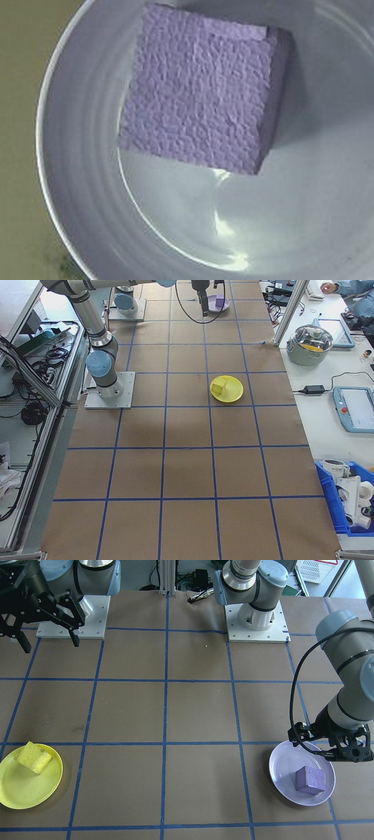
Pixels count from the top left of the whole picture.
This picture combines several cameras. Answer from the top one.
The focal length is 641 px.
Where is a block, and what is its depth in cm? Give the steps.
Position in the image: (204, 86)
Opposite edges: (190, 162), (219, 20)
Size in pixels = √((219 − 190)² + (162 − 20)²) = 145 px
Physical size ≈ 5.9 cm
Distance from the camera = focal length × physical size ÷ size in pixels = 641 × 5.9 ÷ 145 = 26.1 cm
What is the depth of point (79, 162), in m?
0.309
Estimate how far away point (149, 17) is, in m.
0.261
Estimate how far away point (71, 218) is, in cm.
30.6
